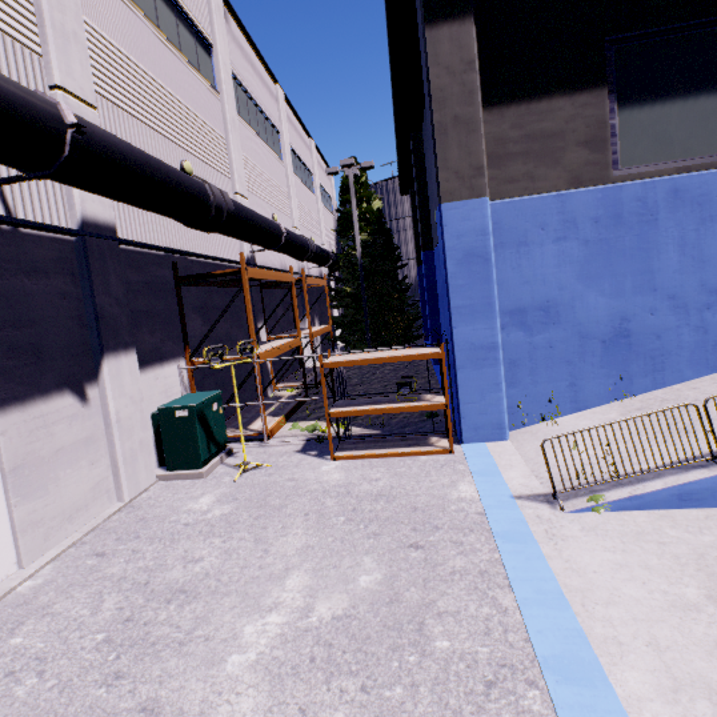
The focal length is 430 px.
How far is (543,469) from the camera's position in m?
7.53

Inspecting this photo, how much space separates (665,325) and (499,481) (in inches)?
199

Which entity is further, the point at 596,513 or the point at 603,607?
the point at 596,513

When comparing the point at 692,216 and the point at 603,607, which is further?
the point at 692,216

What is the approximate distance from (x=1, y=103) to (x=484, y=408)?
352 inches

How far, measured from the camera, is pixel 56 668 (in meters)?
4.38

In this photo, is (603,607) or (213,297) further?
(213,297)

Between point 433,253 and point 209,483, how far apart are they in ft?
44.3

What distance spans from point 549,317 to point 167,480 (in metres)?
8.82

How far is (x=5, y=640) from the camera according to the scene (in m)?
4.84

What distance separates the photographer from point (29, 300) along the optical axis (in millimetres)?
6469

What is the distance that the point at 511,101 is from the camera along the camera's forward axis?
8580mm

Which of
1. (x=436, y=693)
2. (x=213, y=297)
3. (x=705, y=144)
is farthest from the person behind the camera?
(x=213, y=297)

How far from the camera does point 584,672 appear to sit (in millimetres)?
3758

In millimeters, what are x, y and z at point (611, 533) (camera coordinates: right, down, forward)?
(3191, 2202, 5613)

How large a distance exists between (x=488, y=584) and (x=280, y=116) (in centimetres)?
2358

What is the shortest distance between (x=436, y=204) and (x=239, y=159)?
31.2 feet

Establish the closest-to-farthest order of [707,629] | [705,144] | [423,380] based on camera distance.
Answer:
[707,629]
[705,144]
[423,380]

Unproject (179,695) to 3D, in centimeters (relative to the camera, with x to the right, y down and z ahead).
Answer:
(-162, 302, 395)

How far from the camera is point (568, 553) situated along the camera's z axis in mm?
5305

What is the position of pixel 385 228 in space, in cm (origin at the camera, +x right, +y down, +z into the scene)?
(147, -715, 2303)

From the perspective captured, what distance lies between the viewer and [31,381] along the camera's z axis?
253 inches

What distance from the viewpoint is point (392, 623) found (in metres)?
4.55
